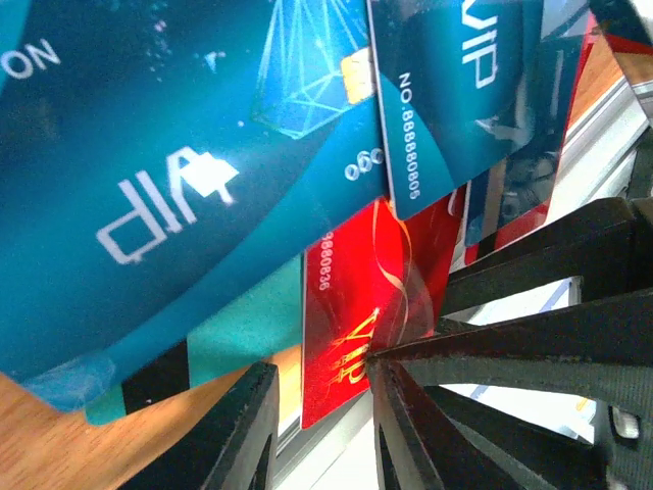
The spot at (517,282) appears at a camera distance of 12.4 centimetres.
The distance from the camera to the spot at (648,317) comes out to 7.6 centimetres.
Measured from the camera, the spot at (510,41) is 9.3 centimetres away.
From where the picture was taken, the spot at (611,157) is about 19.2 centimetres away.
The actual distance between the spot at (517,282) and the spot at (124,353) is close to 11.0 centimetres.
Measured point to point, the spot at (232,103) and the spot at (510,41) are 7.1 centimetres apart.
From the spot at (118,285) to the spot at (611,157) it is 22.1 centimetres.
